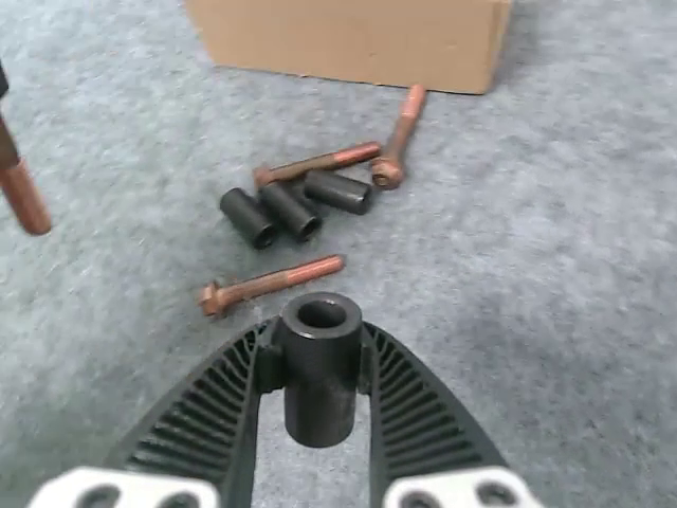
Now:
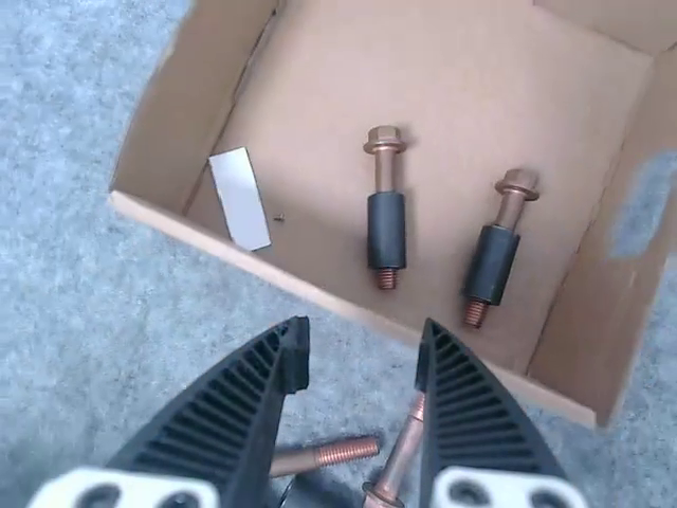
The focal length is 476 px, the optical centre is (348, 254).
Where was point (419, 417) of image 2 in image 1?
[404, 115]
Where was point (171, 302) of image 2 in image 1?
[217, 101]
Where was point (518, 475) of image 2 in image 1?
on the gripper
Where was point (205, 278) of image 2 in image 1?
[240, 84]
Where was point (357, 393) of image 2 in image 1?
[357, 125]
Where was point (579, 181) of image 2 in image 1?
out of view
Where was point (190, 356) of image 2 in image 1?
[233, 128]
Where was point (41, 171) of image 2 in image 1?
[130, 53]
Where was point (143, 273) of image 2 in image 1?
[197, 90]
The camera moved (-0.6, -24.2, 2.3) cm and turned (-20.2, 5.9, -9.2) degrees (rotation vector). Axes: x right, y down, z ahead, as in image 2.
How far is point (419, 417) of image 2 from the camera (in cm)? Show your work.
Same point in image 1: (404, 115)
Lens distortion: small
Without the rotation = (404, 115) rotated by (20.2, -5.9, 9.2) degrees = (401, -85)
Parallax in y = -85 - 417 = -502 px
Pixels from centre = -85 - 254 = -339 px
Depth = (focal length * move down - pixels from centre * move ahead) / parallax = (476 * (-24.2) - (-339) * 2.3) / (-502) = (-11519.2 - (-779.7)) / (-502) = -10739.5 / (-502) = 21.4 cm
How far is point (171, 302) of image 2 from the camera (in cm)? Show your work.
Same point in image 1: (217, 101)
Lens distortion: small
Without the rotation = (217, 101) rotated by (20.2, -5.9, 9.2) degrees = (175, -160)
Parallax in y = -160 - 302 = -462 px
Pixels from centre = -160 - 254 = -414 px
Depth = (focal length * move down - pixels from centre * move ahead) / parallax = (476 * (-24.2) - (-414) * 2.3) / (-462) = (-11519.2 - (-952.2)) / (-462) = -10567 / (-462) = 22.9 cm
